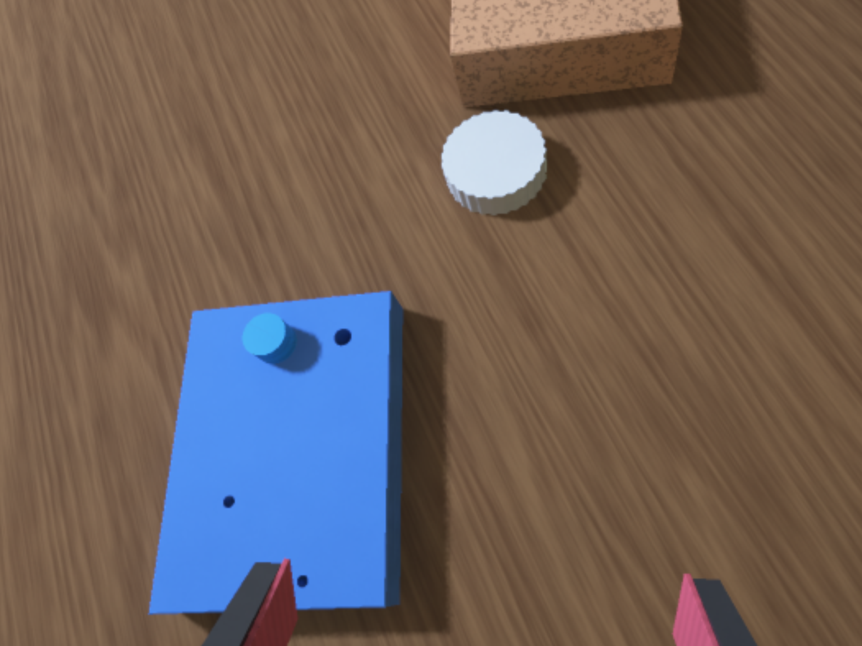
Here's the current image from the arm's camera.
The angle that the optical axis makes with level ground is 64 degrees.
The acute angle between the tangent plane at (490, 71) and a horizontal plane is 90 degrees.
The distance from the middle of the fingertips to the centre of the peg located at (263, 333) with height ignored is 0.131 meters.
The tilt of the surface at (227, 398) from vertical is 90 degrees.
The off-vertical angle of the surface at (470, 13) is 90 degrees.
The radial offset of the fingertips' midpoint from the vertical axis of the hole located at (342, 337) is 0.113 meters.
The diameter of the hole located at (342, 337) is 0.007 meters.
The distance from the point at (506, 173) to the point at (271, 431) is 0.141 meters.
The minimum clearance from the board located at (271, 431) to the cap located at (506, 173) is 0.054 meters.
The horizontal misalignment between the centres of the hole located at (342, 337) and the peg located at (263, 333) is 0.028 meters.
